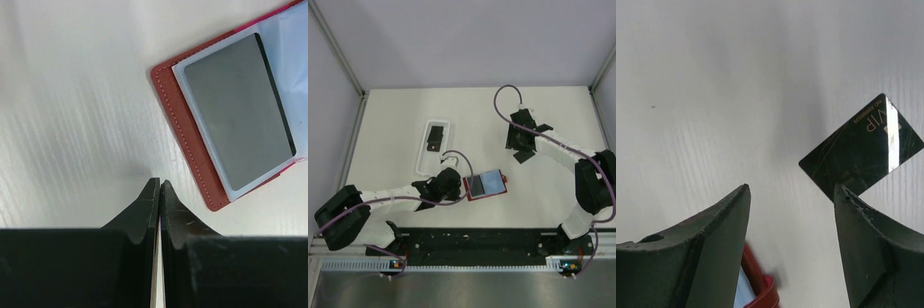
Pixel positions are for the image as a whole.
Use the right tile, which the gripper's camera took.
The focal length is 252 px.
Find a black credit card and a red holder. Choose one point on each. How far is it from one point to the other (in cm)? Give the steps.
Black credit card: at (862, 151), depth ≈ 19.8 cm
Red holder: at (758, 282), depth ≈ 23.6 cm
Difference in the image plane ≈ 15.1 cm
Depth difference = 23.6 - 19.8 = 3.8 cm
Distance = √(difference in the image plane² + depth difference²) = √(15.1² + 3.8²) = 15.6 cm
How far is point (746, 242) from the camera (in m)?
0.232
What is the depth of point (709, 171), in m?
0.216
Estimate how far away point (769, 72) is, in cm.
18.8
